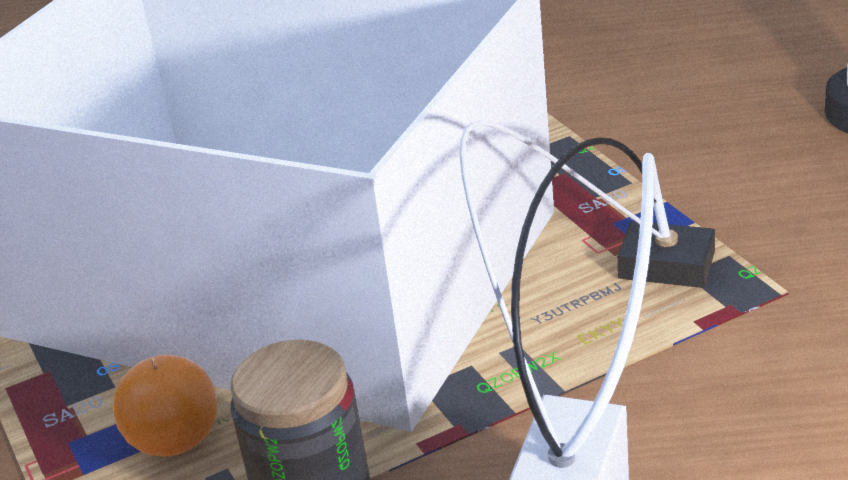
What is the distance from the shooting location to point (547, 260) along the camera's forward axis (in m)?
1.195

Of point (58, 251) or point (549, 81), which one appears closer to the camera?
point (58, 251)

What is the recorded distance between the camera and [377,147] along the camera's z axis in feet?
4.239

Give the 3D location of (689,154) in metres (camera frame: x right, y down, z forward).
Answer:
(0.246, -0.079, 1.313)

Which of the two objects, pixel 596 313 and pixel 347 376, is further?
pixel 596 313

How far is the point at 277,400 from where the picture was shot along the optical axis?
0.910 meters

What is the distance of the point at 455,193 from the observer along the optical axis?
3.421ft

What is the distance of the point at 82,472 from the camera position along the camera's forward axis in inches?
40.96

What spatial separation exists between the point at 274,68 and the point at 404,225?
37.4 cm

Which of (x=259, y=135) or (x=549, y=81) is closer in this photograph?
(x=259, y=135)

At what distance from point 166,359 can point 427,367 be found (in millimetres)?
191

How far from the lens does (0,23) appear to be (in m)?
1.731

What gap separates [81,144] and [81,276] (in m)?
0.131

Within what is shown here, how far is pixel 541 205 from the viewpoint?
4.006 feet

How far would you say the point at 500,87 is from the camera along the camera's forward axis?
1.091m

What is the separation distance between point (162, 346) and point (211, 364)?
0.044 m

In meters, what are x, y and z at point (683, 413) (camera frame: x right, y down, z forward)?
(0.188, 0.126, 1.025)

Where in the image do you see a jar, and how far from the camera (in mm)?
[297, 414], 902 mm
